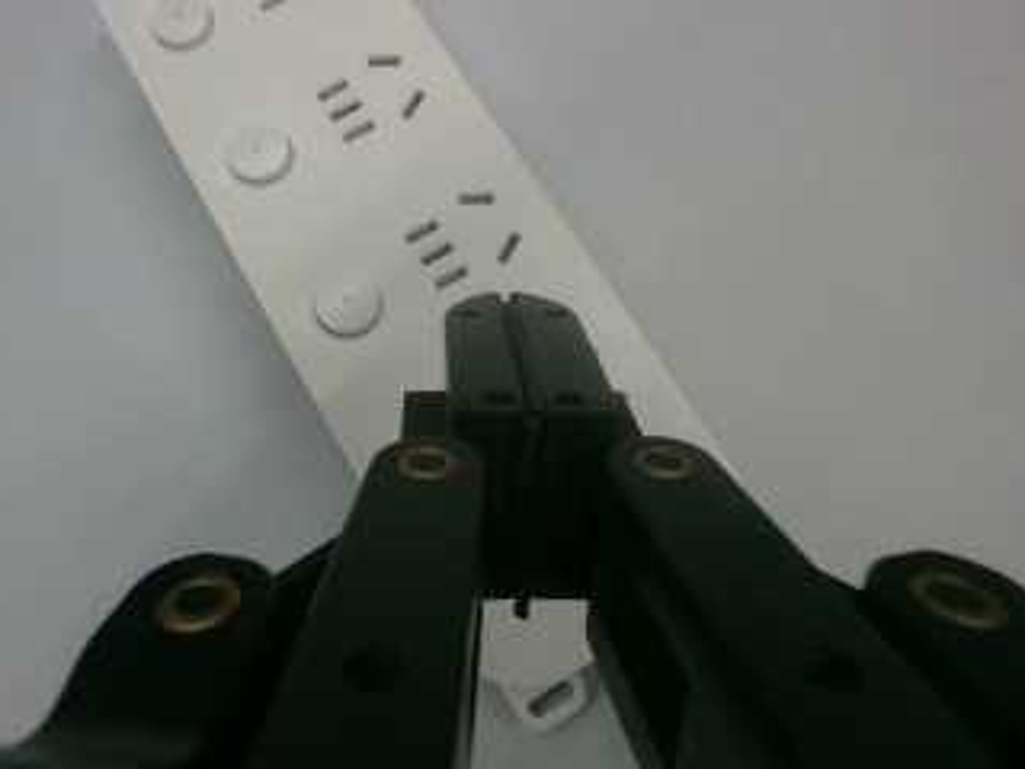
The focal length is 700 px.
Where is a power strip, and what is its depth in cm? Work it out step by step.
Position in the image: (385, 216)
Edge pixels: (274, 320), (514, 153)
Span in the image = sqrt((514 - 274)^2 + (320 - 153)^2) = 292 px
Actual span ≈ 6.6 cm
Depth = focal length * actual span / span in the image = 700 * 6.6 / 292 = 15.8 cm
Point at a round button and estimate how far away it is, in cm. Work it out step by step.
Position in the image: (347, 302)
Edge pixels: (315, 305), (382, 305)
Span in the image = 382 - 315 = 67 px
Actual span ≈ 1.4 cm
Depth = focal length * actual span / span in the image = 700 * 1.4 / 67 = 14.6 cm
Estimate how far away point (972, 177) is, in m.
0.191
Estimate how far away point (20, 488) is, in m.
0.176
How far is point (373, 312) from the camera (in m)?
0.149
